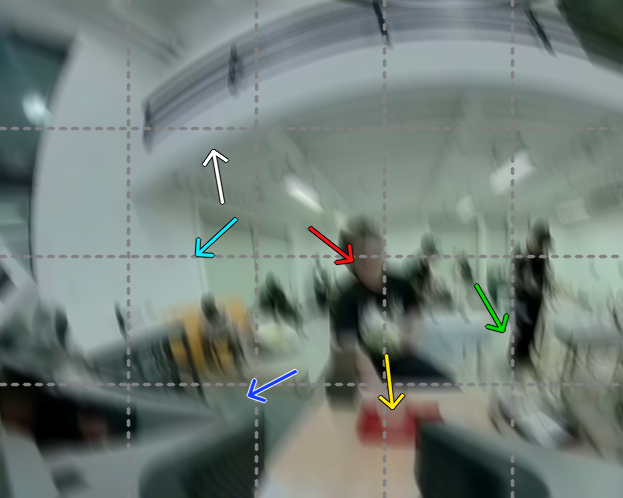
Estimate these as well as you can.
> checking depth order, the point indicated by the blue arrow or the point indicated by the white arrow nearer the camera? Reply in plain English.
The point indicated by the blue arrow is in front.
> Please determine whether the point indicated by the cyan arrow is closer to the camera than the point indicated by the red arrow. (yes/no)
No
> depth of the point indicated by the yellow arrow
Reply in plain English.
I'd say 0.37 metres.
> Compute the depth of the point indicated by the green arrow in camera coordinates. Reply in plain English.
The camera is 2.79 metres from the point indicated by the green arrow.
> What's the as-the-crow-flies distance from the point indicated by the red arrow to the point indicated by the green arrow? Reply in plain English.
It's about 3.67 metres.
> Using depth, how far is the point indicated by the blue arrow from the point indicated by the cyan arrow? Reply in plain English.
Around 2.39 metres, point to point.
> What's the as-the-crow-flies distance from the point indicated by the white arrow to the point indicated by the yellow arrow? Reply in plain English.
2.49 metres or so.
